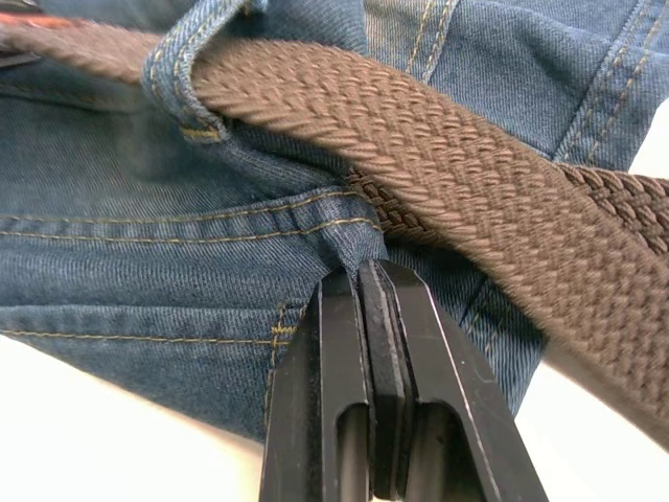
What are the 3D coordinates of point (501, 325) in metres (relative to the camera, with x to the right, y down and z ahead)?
(0.041, 0.020, 0.095)

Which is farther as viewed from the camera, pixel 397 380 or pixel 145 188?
pixel 145 188

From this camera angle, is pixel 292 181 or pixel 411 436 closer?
pixel 411 436

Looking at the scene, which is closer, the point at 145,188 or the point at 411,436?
the point at 411,436

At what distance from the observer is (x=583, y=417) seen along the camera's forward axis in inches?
3.75

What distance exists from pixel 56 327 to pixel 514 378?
12.0 cm

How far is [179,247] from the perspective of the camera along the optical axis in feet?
0.365

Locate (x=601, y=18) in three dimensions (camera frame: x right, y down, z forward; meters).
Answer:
(0.082, -0.067, 0.118)

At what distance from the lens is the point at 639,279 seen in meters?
0.088

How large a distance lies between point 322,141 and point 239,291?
44 mm

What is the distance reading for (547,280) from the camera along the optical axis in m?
0.085

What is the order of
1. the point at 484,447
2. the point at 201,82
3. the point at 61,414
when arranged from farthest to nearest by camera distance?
the point at 61,414
the point at 201,82
the point at 484,447

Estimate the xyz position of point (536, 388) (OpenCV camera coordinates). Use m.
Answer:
(0.052, 0.036, 0.099)

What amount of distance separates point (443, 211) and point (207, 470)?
8.8 centimetres

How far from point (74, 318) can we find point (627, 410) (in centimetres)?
14.3

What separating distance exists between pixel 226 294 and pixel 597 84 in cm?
11.4

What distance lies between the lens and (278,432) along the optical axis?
0.055 metres

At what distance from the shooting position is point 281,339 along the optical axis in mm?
98

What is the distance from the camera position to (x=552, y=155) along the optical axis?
4.23 inches

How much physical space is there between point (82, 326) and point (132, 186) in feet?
0.142

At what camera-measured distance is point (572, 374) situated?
0.326 ft

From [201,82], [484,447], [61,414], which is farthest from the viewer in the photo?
[61,414]

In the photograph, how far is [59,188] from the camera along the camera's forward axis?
13.1 cm
